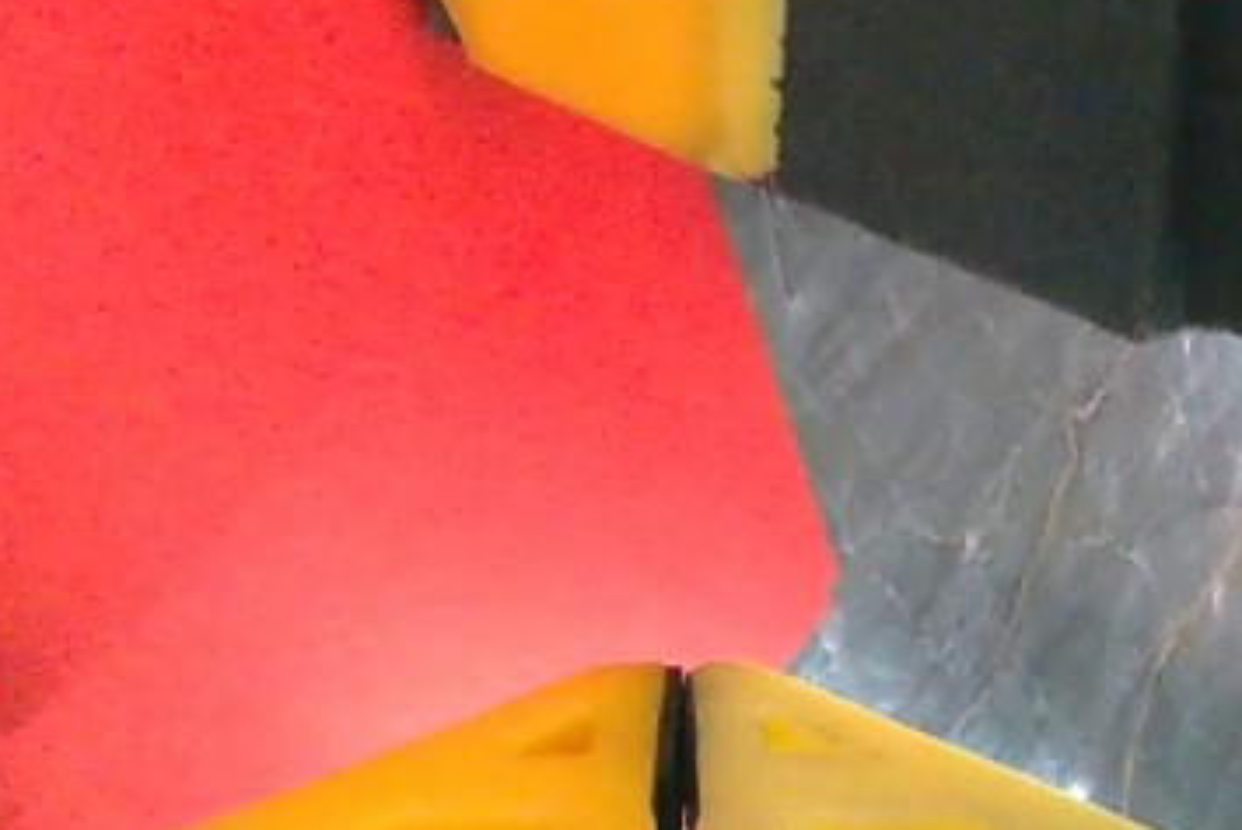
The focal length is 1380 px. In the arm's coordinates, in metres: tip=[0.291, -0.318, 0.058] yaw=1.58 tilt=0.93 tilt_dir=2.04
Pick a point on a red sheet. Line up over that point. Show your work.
Red sheet: pixel (222, 393)
Where the gripper would land: (311, 599)
Error right in the image ≈ -0.008 m
Error up in the image ≈ 0.019 m
Image right, in the arm's axes = (cos(yaw), sin(yaw)) = (cos(1.58), sin(1.58)) = (-0.009, 1.000)
Image up, in the arm's axes = (-sin(yaw), cos(yaw)) = (-1.000, -0.009)
Move = error right × image right + error up × image up = -0.008 × (-0.009, 1.000) + 0.019 × (-1.000, -0.009) = (-0.019, -0.008) m
Target = tip + move = (0.291, -0.318) + (-0.019, -0.008) = (0.272, -0.326) m
Distance to move = √((-0.019)² + (-0.008)²) = 0.021 m
Lined up to begin with (within 0.02 m)? 0.021 ≥ 0.02, so no
